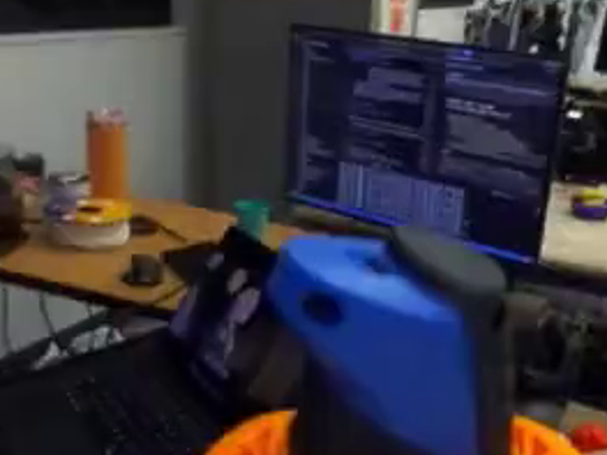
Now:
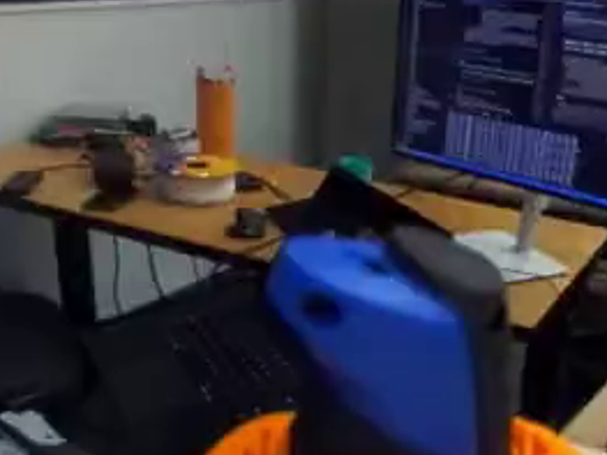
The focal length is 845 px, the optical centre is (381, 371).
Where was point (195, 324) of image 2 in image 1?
[95, 384]
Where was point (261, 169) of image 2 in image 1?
[158, 212]
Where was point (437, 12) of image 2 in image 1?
[327, 68]
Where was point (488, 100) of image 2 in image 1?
[377, 151]
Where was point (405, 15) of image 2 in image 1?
[294, 64]
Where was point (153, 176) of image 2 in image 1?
[43, 221]
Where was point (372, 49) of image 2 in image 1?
[264, 87]
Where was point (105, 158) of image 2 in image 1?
out of view
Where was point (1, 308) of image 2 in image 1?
out of view
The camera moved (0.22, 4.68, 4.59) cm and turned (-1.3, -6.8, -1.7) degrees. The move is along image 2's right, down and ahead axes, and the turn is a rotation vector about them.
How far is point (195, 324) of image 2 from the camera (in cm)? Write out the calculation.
Match in image 1: (95, 384)
Lens distortion: small
Corrected for the turn = (95, 384) rotated by (1.3, 6.8, 1.7) degrees = (203, 358)
Parallax in y = 358 - 324 = 34 px
Pixels from centre = 358 - 371 = -13 px
Depth = (focal length * move down - pixels from centre * move ahead) / parallax = (845 * 4.68 - (-13) * 4.59) / 34 = (3954.6 - (-59.67)) / 34 = 4014.27 / 34 = 118.1 cm
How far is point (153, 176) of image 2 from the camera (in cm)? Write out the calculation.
Match in image 1: (43, 221)
Lens distortion: small
Corrected for the turn = (43, 221) rotated by (1.3, 6.8, 1.7) degrees = (158, 199)
Parallax in y = 199 - 176 = 23 px
Pixels from centre = 199 - 371 = -172 px
Depth = (focal length * move down - pixels from centre * move ahead) / parallax = (845 * 4.68 - (-172) * 4.59) / 23 = (3954.6 - (-789.48)) / 23 = 4744.08 / 23 = 206.3 cm
